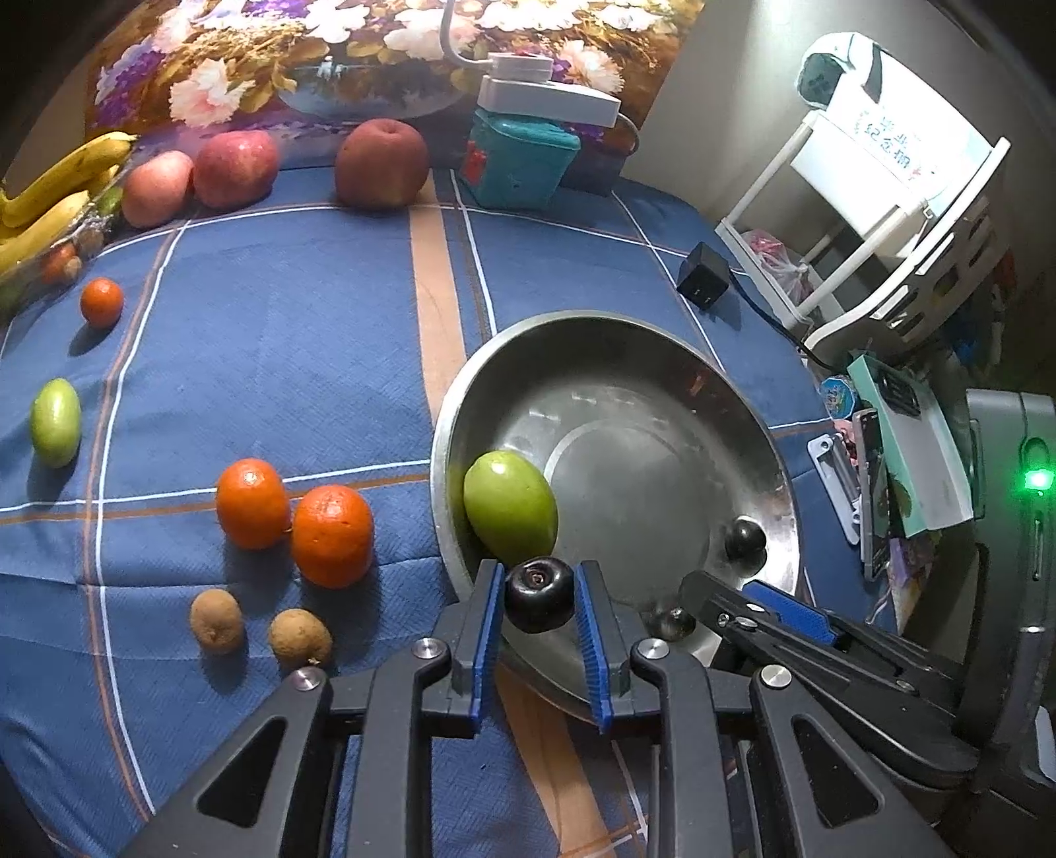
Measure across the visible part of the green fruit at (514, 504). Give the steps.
Real size ≈ 3.6 cm
Opposite edges: (468, 520), (551, 492)
Size in the image = √((551 − 468)² + (520 − 492)²) = 88 px
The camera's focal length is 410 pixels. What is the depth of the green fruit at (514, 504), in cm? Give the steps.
Distance from the camera = focal length × real size / size in the image = 410 × 3.6 / 88 = 16.8 cm
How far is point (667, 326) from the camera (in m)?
0.31
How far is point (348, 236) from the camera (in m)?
0.23
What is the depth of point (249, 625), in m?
0.13
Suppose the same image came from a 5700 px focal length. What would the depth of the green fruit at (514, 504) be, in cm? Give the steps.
Distance from the camera = focal length × real size / size in the image = 5700 × 3.6 / 88 = 233.2 cm
